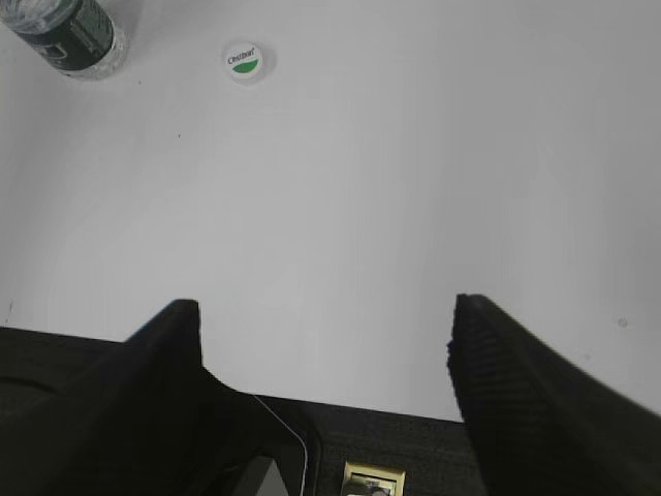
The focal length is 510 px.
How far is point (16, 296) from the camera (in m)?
0.386
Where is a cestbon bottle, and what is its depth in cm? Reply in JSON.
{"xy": [64, 35], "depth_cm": 34.8}
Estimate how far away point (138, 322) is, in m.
0.380
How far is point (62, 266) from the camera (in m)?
0.388
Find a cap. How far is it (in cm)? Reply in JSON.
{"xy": [243, 60], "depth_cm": 39.9}
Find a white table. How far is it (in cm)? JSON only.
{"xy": [413, 186], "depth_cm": 39.0}
